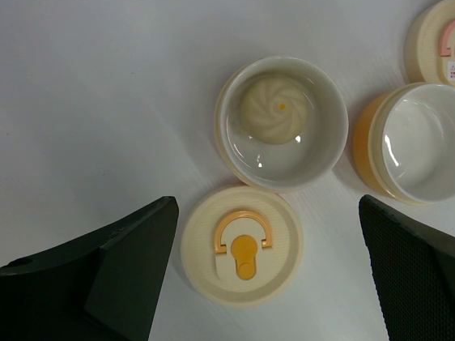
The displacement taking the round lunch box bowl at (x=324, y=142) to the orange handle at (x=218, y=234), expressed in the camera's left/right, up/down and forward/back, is 0.095 m left, 0.083 m down and 0.002 m forward.
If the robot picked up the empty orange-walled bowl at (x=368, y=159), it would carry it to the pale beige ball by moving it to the left in the frame.
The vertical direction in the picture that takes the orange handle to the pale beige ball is up.
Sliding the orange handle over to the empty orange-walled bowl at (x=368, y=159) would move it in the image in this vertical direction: up.
